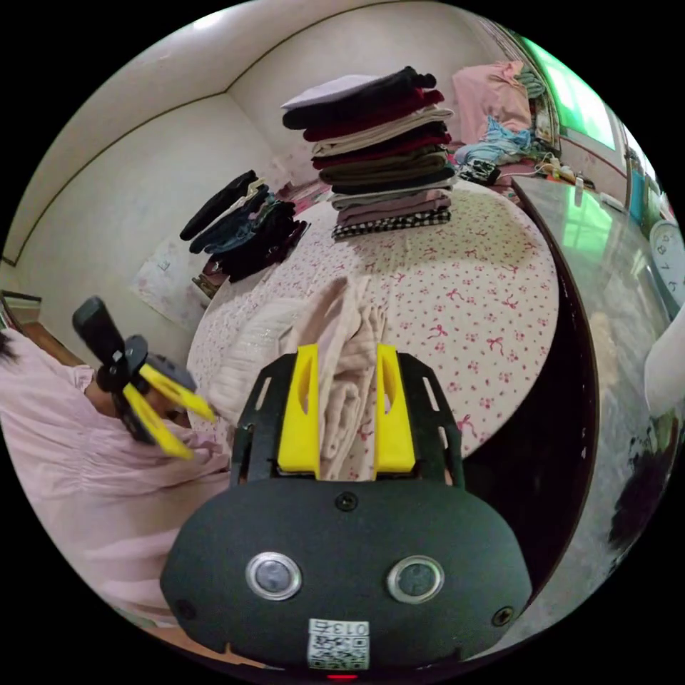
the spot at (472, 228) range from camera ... 16 in
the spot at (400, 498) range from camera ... 2 in
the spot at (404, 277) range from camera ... 17 in
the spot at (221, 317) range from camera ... 31 in
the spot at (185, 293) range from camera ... 69 in
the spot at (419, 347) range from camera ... 13 in
